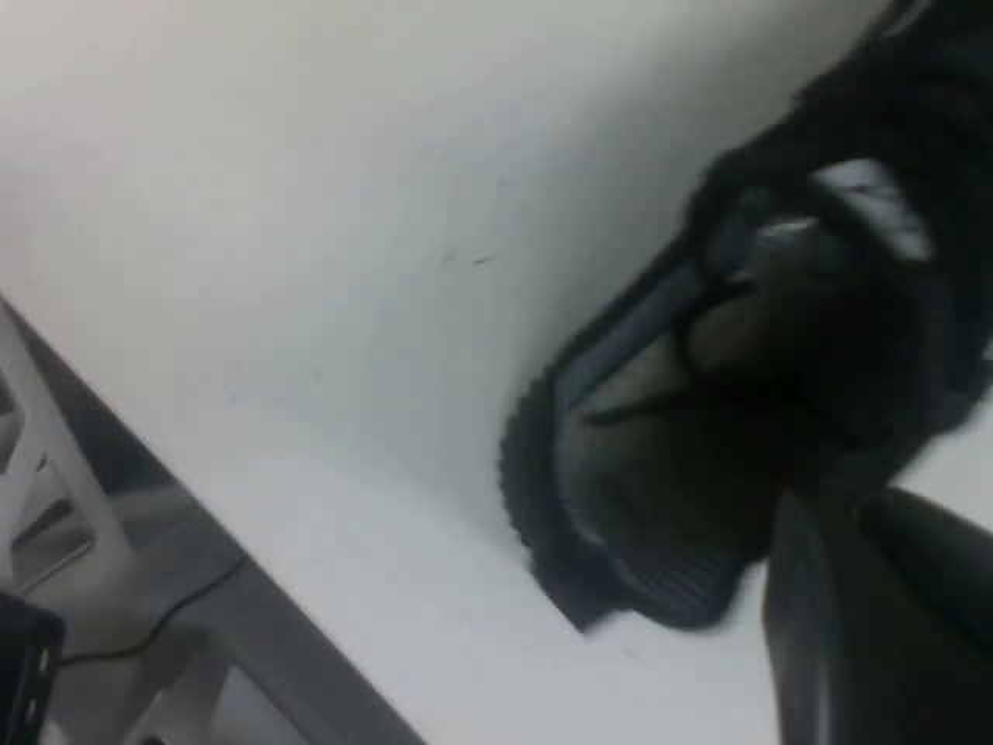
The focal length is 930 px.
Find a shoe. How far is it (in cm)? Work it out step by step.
Position in the image: (801, 340)
Edge pixels: (689, 207), (910, 459)
Span in pixels = √((910 - 689)² + (459 - 207)²) = 335 px
Actual span ≈ 9.8 cm
Distance from the camera = focal length · actual span / span in pixels = 930 · 9.8 / 335 = 27.2 cm
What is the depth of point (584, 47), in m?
0.31
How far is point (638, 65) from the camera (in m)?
0.30
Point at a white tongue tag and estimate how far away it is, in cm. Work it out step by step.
Position in the image: (860, 182)
Edge pixels: (840, 164), (933, 253)
Span in pixels = √((933 - 840)² + (253 - 164)²) = 129 px
Actual span ≈ 3.4 cm
Distance from the camera = focal length · actual span / span in pixels = 930 · 3.4 / 129 = 24.5 cm
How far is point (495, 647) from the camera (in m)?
0.31
